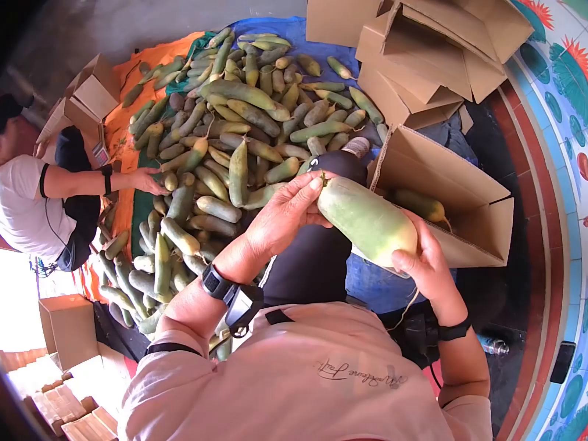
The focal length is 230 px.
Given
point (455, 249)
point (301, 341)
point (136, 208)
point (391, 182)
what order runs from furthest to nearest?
point (136, 208), point (391, 182), point (455, 249), point (301, 341)

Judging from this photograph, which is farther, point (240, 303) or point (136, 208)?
point (136, 208)

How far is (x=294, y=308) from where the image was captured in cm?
38.5

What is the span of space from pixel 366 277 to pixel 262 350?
0.613 m

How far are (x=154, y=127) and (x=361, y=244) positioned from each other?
3.384 feet

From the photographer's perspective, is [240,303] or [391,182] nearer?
[240,303]

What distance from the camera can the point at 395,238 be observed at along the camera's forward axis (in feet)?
0.795

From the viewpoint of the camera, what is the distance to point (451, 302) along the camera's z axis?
22.6 cm

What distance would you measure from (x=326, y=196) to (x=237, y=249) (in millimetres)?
129

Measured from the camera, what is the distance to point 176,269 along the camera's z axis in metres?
0.661

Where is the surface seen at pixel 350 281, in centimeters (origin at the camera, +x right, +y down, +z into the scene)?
(20.0, 22.1, 77.5)

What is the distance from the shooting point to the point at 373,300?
0.758 meters

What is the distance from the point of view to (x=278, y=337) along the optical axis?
250 millimetres

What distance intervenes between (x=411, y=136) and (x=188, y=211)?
2.277 feet

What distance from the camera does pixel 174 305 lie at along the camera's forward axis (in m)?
0.289

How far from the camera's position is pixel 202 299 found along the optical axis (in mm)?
284

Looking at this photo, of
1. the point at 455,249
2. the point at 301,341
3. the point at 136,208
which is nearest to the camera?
the point at 301,341

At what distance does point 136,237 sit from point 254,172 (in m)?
0.624

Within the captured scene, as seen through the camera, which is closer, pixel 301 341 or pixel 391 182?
pixel 301 341

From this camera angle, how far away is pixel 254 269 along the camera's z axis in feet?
0.967

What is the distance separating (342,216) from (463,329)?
23.7cm

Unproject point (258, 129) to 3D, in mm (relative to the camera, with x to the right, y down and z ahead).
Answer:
(-138, -336, 785)

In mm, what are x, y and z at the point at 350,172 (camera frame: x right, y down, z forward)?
(99, -86, 388)
